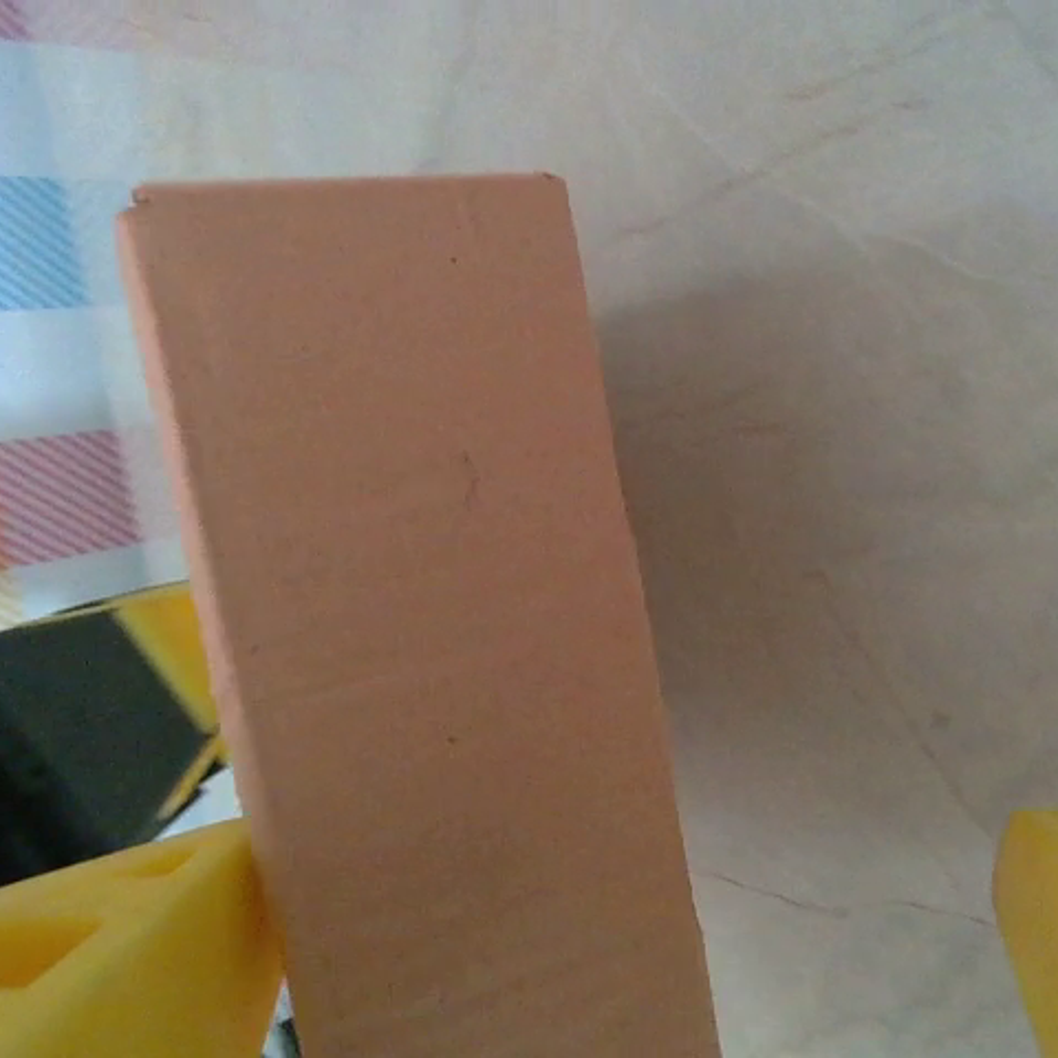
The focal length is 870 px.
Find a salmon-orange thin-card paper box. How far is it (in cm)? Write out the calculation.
Pixel: (378, 386)
Opposite edges: (209, 664), (638, 581)
Size in the image = sqrt((638 - 209)^2 + (664 - 581)^2) = 437 px
Real size ≈ 4.1 cm
Distance = focal length * real size / size in the image = 870 * 4.1 / 437 = 8.2 cm
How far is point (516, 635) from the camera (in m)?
0.08
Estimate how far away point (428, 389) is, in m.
0.08
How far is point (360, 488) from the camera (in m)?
0.08
